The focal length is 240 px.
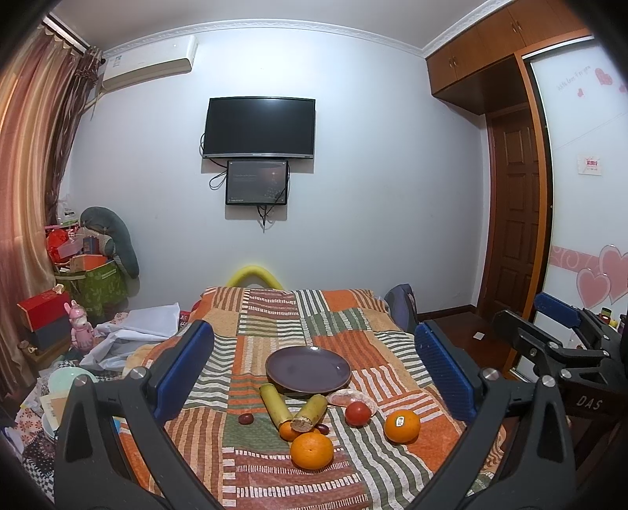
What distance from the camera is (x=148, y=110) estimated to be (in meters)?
1.23

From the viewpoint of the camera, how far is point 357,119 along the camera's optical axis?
1550mm

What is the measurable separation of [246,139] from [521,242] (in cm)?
226.5

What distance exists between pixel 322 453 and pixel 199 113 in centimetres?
184.0

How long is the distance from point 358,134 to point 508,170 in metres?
1.42

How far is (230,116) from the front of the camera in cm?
132.0

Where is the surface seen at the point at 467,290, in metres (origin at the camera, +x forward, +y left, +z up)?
(2.055, -1.532, -0.380)

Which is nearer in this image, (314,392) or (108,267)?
(314,392)

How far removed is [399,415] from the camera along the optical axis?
327 mm

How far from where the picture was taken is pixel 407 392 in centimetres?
43.6

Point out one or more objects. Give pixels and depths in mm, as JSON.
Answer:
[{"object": "peeled pinkish fruit", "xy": [345, 397], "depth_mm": 416}, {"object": "small tangerine", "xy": [288, 430], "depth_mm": 310}, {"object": "tomato", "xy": [357, 413], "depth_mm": 349}, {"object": "empty dark purple plate", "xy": [308, 370], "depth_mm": 518}, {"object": "patchwork-covered bed", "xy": [341, 313], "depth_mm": 799}]

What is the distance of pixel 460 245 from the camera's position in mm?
1923

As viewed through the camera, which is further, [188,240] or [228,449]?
[188,240]

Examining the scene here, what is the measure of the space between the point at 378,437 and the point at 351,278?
57.03 inches

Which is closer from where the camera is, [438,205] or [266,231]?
[266,231]

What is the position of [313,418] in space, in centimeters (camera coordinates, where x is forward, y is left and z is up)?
(32.0, 0.3, -26.4)

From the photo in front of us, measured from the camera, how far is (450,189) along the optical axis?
180.2 centimetres

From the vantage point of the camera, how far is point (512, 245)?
5.184 ft
